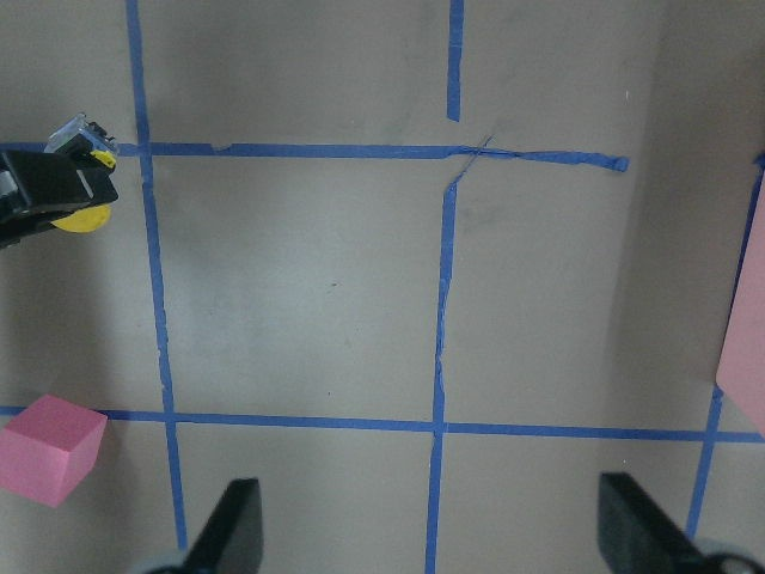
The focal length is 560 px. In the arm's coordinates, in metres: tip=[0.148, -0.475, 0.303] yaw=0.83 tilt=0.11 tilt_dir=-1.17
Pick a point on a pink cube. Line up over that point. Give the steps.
Pink cube: pixel (49, 445)
Where the gripper would land: (419, 283)
Gap right in the picture ~ -0.305 m
Gap up in the picture ~ -0.123 m
Picture right, in the arm's axes = (cos(yaw), sin(yaw)) = (cos(0.83), sin(0.83)) = (0.675, 0.738)
Picture up, in the arm's axes = (-sin(yaw), cos(yaw)) = (-0.738, 0.675)
Move = gap right * picture right + gap up * picture up = -0.305 * (0.675, 0.738) + (-0.123) * (-0.738, 0.675) = (-0.115, -0.308) m
New position = tip + move = (0.148, -0.475) + (-0.115, -0.308) = (0.033, -0.783) m
Distance to move = sqrt((-0.115)**2 + (-0.308)**2) = 0.329 m
Lined up before moving (within 0.02 m)? 0.329 >= 0.02, so no
